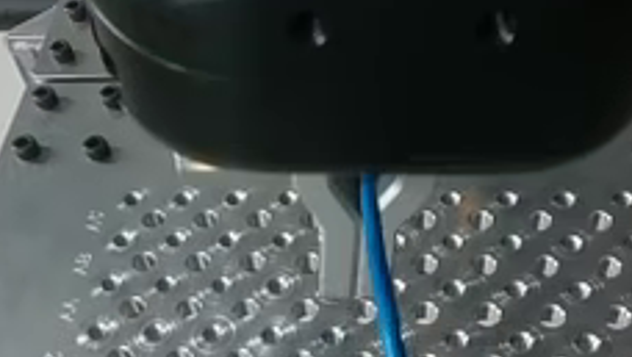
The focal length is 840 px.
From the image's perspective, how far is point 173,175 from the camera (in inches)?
12.96

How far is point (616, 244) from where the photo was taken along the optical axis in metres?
0.290

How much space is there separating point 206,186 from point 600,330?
15.1cm

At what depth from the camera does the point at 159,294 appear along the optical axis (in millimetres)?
290

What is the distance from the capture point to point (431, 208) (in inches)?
12.11

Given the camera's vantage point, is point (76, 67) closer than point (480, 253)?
No

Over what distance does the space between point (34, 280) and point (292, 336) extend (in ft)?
0.320

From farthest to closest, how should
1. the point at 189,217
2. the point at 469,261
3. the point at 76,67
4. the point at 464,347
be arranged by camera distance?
the point at 76,67
the point at 189,217
the point at 469,261
the point at 464,347

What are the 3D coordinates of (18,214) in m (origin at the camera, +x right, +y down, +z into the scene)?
(-0.115, 0.014, 0.322)

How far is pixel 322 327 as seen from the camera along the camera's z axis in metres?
0.276

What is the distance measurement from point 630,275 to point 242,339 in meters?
0.130

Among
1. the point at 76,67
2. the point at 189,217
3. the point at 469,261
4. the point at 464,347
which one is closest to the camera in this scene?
the point at 464,347

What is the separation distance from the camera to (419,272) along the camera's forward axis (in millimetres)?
289

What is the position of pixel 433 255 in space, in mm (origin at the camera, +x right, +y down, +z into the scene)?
(41, 27, 293)

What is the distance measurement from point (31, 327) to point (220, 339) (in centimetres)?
6.6

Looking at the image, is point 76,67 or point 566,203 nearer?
point 566,203

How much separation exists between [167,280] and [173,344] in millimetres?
28

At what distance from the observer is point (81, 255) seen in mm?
305

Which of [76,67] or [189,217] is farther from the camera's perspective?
[76,67]

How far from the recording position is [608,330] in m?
0.267

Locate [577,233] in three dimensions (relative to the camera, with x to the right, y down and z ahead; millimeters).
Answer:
(91, 19, 294)

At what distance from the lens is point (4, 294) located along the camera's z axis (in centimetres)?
29.6

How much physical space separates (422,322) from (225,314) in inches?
2.61
